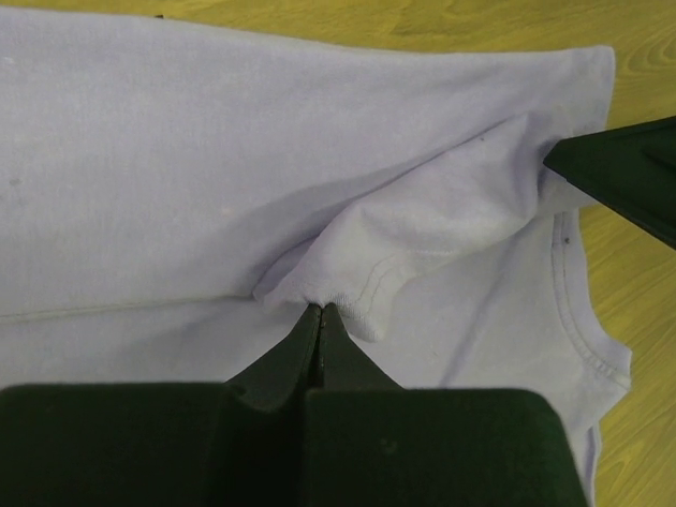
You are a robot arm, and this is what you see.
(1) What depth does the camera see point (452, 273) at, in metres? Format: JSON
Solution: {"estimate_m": 0.234}
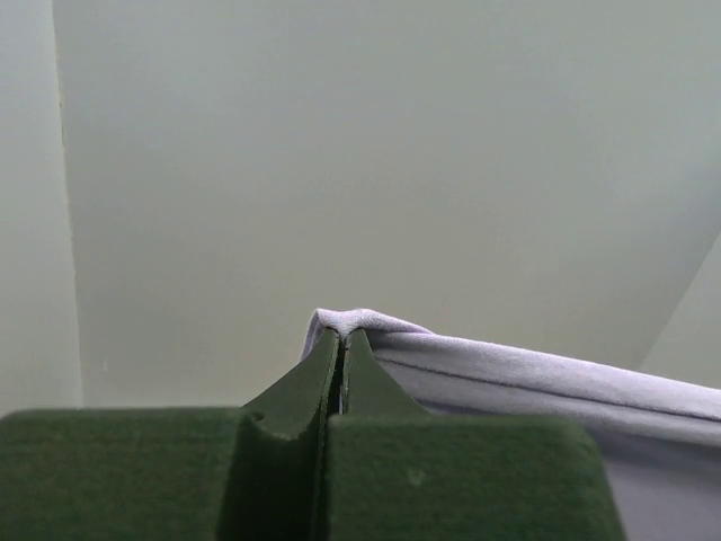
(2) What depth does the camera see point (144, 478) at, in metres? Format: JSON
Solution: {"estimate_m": 0.031}
